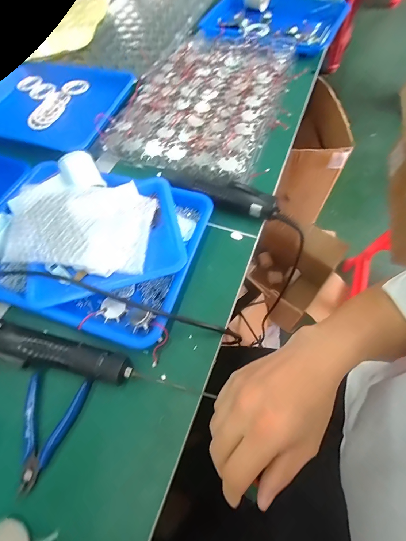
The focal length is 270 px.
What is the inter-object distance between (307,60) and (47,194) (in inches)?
25.86

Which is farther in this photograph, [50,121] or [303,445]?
[50,121]

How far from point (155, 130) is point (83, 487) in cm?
55.0

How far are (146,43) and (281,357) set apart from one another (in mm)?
802

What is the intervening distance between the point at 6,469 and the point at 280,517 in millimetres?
512

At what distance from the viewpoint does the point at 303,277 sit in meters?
1.168

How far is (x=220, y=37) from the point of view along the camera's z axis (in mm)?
675

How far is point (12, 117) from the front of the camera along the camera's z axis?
1.920 ft

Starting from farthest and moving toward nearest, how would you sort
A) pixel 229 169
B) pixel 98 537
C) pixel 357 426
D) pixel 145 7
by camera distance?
pixel 145 7 > pixel 229 169 > pixel 357 426 > pixel 98 537

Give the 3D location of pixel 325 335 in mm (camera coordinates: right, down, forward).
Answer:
(124, 66, 276)

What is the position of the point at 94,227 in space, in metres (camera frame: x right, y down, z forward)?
(-0.155, -0.061, 0.386)

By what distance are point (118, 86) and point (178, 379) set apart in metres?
0.603

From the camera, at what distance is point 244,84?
1.779ft

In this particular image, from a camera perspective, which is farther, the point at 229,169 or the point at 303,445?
the point at 229,169

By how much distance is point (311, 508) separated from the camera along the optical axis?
54.9 cm

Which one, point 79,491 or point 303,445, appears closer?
point 303,445

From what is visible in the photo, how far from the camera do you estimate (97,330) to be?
0.344 m

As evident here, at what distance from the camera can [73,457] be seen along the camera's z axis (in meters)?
0.307

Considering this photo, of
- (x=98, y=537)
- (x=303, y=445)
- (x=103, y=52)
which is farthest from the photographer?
(x=103, y=52)

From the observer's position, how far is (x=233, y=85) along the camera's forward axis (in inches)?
21.65

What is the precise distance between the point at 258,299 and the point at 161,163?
1.551 ft

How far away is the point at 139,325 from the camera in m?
0.350

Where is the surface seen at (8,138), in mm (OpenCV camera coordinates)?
(-397, -269, 554)
